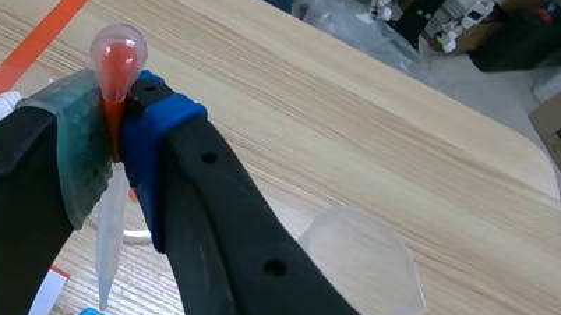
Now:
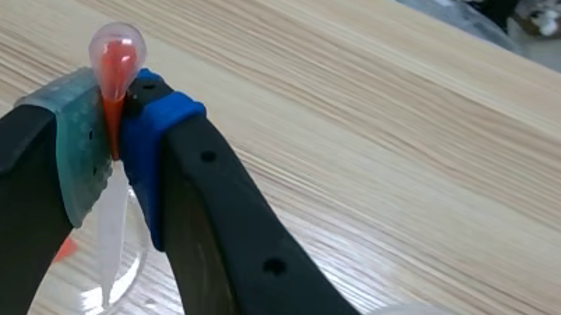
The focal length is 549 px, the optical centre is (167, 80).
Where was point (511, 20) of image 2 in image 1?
[421, 37]
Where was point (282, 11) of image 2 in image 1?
[260, 43]
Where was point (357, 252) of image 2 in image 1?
[310, 198]
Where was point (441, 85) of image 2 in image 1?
[362, 97]
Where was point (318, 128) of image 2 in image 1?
[286, 123]
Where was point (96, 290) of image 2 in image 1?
hidden
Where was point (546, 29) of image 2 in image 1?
[447, 47]
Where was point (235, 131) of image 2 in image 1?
[235, 124]
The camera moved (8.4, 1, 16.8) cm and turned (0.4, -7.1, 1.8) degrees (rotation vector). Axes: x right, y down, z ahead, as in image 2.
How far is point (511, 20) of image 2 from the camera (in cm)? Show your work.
Same point in image 1: (421, 37)
Lens distortion: small
Without the rotation = (421, 37) rotated by (-0.4, 7.1, -1.8) degrees = (507, 28)
Parallax in y = 28 - 20 = 8 px, too small to triangulate
Depth ~ 170.4 cm
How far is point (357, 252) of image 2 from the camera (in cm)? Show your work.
Same point in image 1: (310, 198)
Lens distortion: small
Without the rotation = (310, 198) rotated by (-0.4, 7.1, -1.8) degrees = (390, 201)
Parallax in y = 201 - 252 = -51 px
Pixels from centre = 201 - 80 = 121 px
Depth = (focal length * move down - pixels from centre * move ahead) / parallax = (549 * 1 - 121 * 16.8) / (-51) = (549 - 2032.8) / (-51) = -1483.8 / (-51) = 29.1 cm
